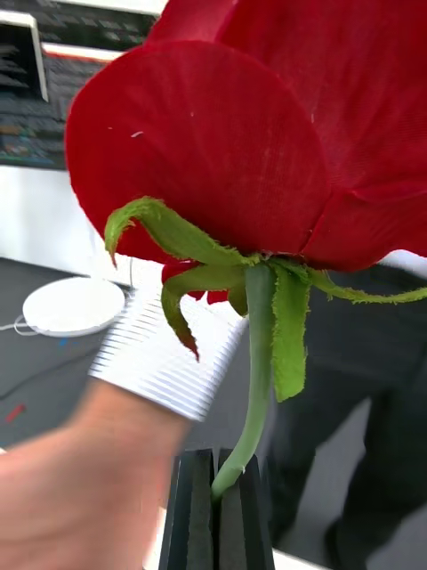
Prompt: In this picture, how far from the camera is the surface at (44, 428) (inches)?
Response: Around 52 in.

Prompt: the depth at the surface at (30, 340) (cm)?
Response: Around 175 cm.

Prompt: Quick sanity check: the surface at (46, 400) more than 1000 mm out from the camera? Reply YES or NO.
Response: YES.

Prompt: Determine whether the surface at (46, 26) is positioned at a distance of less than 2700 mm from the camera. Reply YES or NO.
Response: YES.

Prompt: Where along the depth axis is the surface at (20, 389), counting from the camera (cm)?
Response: Around 149 cm.

